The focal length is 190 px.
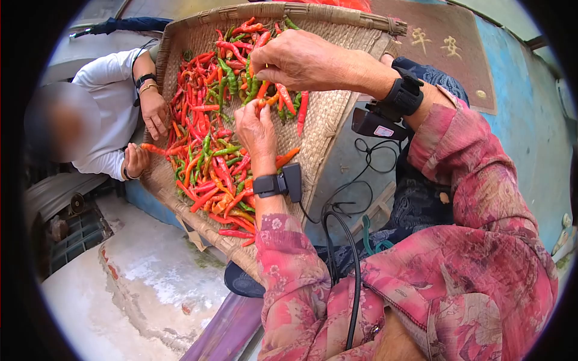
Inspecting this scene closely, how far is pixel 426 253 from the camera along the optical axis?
182 mm

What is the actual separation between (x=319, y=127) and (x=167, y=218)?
1.555 m

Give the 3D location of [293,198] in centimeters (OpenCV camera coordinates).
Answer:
(-1.8, 2.5, 33.6)

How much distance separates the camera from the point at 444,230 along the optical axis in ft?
0.570

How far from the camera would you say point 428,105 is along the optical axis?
14.7 cm

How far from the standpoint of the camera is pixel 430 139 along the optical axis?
0.567ft

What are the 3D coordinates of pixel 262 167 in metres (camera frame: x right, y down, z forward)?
(-0.069, -0.030, 0.306)

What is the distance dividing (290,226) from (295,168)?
0.333 feet

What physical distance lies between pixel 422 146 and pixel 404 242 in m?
0.144

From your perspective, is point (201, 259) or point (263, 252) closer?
point (263, 252)

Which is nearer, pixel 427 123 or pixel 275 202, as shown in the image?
pixel 427 123

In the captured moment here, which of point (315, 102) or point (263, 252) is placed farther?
point (315, 102)

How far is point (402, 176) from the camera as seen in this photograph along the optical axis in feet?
1.105

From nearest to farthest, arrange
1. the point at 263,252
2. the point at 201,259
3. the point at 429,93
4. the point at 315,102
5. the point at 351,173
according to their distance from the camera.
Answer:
1. the point at 429,93
2. the point at 263,252
3. the point at 315,102
4. the point at 351,173
5. the point at 201,259

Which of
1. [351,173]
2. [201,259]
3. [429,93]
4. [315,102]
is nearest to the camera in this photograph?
[429,93]

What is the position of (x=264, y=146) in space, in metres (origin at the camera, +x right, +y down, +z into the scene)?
(-0.068, -0.066, 0.307)

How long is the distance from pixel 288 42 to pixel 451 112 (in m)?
0.183

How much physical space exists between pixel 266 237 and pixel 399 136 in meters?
0.245

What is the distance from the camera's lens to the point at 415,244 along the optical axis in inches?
8.35

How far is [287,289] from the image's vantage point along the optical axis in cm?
23.1

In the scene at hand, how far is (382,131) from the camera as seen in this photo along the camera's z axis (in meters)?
0.197

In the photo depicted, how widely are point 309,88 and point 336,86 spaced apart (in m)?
0.028

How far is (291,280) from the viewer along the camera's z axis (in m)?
0.244
